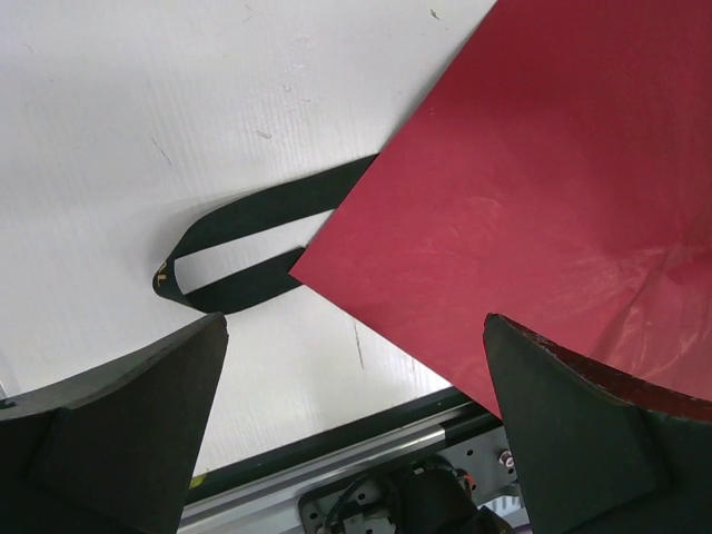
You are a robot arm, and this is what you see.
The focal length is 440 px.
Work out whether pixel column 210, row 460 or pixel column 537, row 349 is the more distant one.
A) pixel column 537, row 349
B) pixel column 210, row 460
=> B)
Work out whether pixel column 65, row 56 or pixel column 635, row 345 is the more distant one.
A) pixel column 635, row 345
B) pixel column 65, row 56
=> A)
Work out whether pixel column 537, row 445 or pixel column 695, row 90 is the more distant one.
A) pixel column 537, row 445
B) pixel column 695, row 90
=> B)
